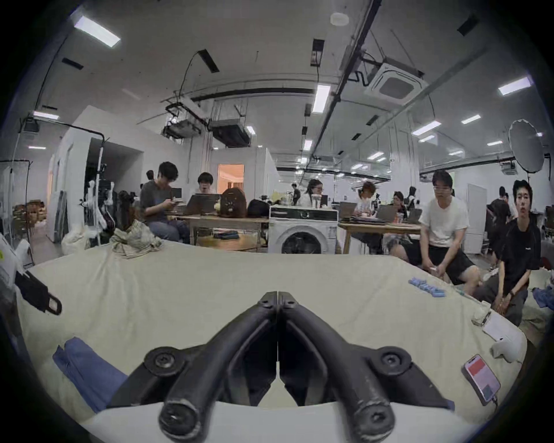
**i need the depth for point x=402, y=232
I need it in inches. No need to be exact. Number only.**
49

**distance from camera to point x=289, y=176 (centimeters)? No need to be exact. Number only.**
778

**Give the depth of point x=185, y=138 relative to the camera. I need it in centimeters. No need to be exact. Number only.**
531

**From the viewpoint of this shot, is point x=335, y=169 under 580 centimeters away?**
no

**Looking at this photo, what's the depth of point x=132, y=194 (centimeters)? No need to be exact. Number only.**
316

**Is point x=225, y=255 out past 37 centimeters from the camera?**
yes

